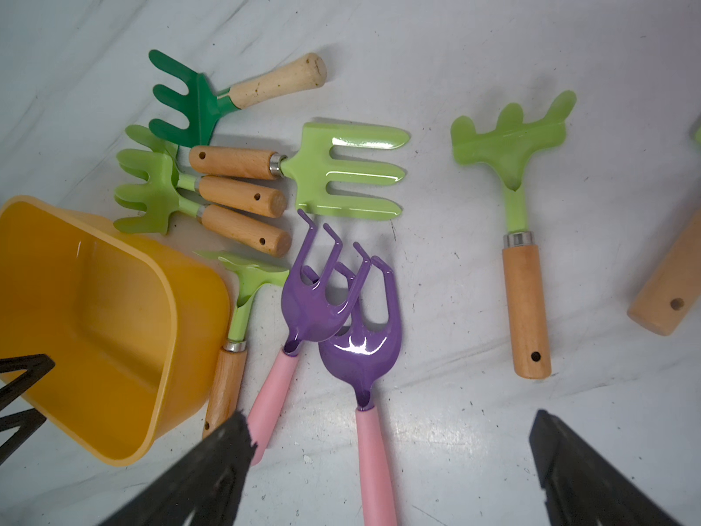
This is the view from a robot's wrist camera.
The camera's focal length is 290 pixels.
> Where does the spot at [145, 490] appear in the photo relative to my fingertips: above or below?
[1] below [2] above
1
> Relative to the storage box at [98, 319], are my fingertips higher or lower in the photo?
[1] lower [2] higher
1
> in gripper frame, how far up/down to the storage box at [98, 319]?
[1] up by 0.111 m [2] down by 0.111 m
2
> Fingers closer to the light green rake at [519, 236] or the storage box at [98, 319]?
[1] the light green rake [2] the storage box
1
